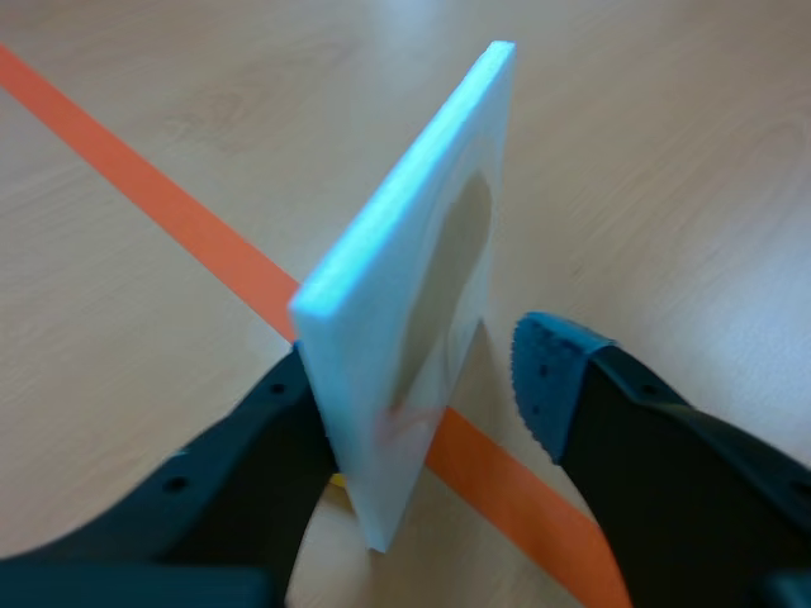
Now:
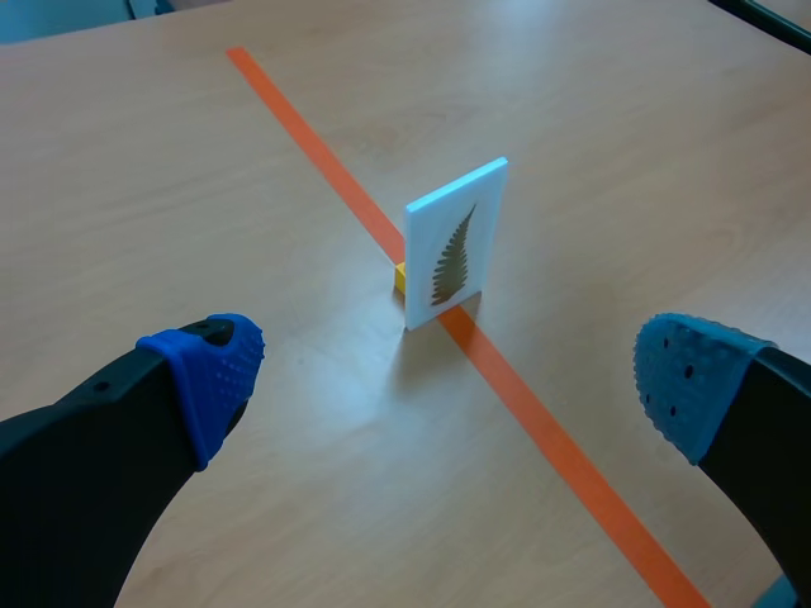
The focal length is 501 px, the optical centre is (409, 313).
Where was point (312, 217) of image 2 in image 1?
[97, 265]
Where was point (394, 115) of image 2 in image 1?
[234, 75]
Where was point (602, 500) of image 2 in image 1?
out of view
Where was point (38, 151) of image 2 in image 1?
out of view
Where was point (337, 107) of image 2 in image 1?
[140, 81]
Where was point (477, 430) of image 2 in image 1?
out of view
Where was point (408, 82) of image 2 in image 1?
[251, 27]
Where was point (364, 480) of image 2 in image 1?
out of view
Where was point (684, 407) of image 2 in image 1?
on the gripper
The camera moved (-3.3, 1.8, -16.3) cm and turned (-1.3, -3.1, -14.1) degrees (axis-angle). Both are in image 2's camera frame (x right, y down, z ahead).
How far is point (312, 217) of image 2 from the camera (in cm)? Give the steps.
Match in image 1: (97, 265)
Lens distortion: small
With the camera's turn undone = (97, 265) rotated by (1.3, 3.1, 14.1) degrees = (154, 186)
Shift in x = 154 - 312 = -158 px
Pixels from centre = 154 - 409 = -255 px
Depth = (focal length * move right - pixels from centre * move ahead) / shift = (501 * (-3.3) - (-255) * (-16.3)) / (-158) = (-1653.3 - 4156.5) / (-158) = -5809.8 / (-158) = 36.8 cm
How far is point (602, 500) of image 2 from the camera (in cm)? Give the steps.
Match in image 1: out of view, so can't triangulate
Depth by eye ~ 26.9 cm
